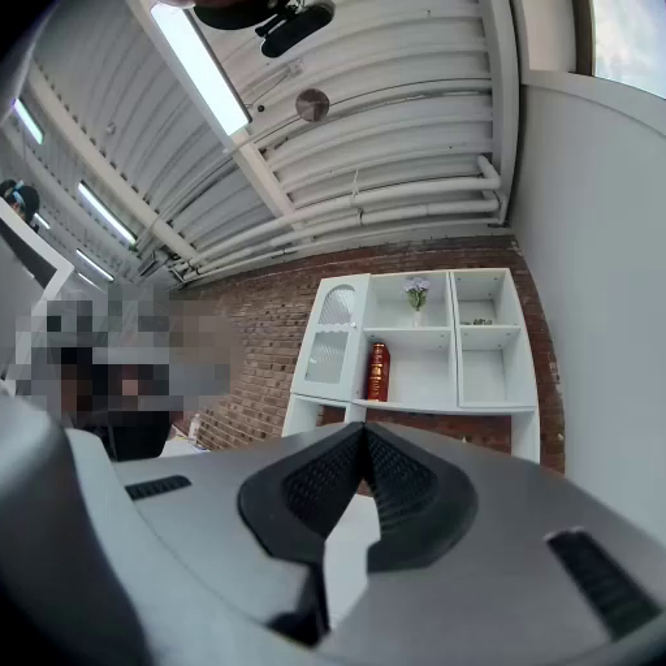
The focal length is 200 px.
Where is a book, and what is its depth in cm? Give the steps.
Pixel: (377, 370)
Opposite edges: (376, 399), (379, 342)
Span in pixels = sqrt((379 - 376)^2 + (399 - 342)^2) = 57 px
Real span ≈ 25.6 cm
Distance from the camera = focal length * real span / span in pixels = 200 * 25.6 / 57 = 89.8 cm
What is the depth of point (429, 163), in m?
1.181
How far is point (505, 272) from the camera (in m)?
0.774
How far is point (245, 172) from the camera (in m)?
1.247
